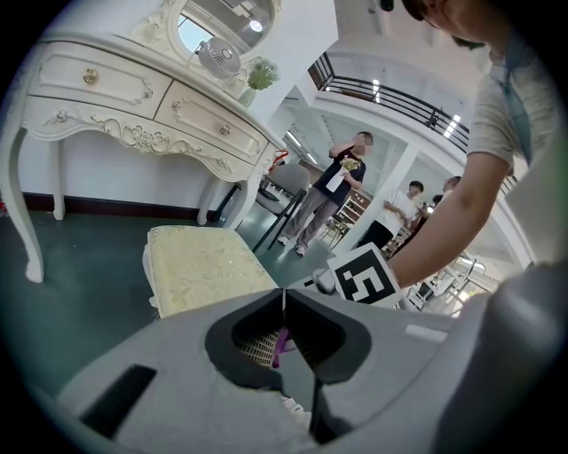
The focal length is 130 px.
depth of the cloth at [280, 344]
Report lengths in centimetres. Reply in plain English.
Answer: The camera is 14.9 centimetres from the cloth at [280, 344].
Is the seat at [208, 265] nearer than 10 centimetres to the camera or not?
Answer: no
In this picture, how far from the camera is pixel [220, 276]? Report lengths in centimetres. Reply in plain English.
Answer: Its depth is about 24.7 centimetres.
